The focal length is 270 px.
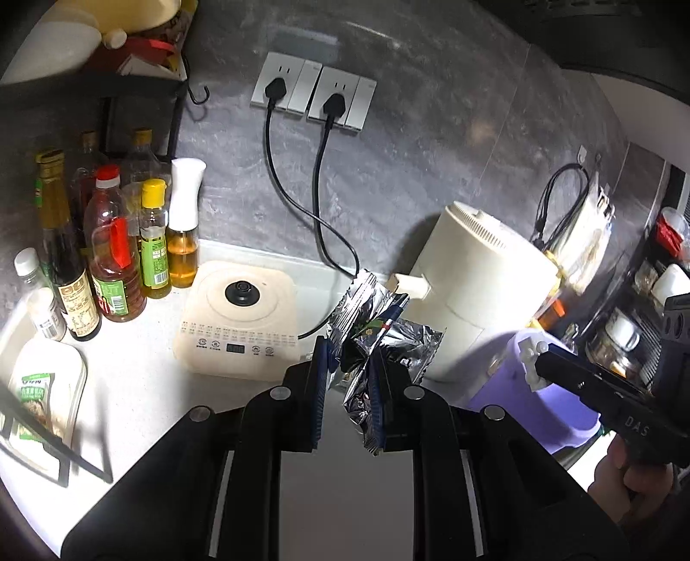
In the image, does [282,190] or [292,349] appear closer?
[292,349]

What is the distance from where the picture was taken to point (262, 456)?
0.052 metres

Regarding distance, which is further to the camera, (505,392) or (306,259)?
(306,259)

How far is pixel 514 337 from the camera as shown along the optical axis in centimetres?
29.3

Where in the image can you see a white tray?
[48, 389]

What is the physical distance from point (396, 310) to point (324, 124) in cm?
35.0

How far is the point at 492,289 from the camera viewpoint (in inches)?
12.18

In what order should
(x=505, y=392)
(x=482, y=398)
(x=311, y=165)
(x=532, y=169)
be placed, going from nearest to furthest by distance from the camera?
(x=505, y=392)
(x=482, y=398)
(x=311, y=165)
(x=532, y=169)

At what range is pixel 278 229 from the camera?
454mm

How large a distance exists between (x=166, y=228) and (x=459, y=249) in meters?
0.430

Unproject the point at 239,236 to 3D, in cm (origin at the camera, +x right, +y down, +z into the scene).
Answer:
(-18.9, -7.4, 44.8)

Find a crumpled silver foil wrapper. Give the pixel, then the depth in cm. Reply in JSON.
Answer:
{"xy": [380, 332], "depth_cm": 11.3}

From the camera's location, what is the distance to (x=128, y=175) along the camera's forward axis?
0.252m

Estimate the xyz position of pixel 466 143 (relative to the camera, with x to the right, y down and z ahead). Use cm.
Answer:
(22.5, -24.7, 40.6)

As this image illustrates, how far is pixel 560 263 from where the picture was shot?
0.536 metres

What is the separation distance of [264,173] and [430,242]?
29.6 cm

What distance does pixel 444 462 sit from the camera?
1.90 inches

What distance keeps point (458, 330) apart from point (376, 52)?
1.444 ft

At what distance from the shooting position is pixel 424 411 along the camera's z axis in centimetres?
6.8
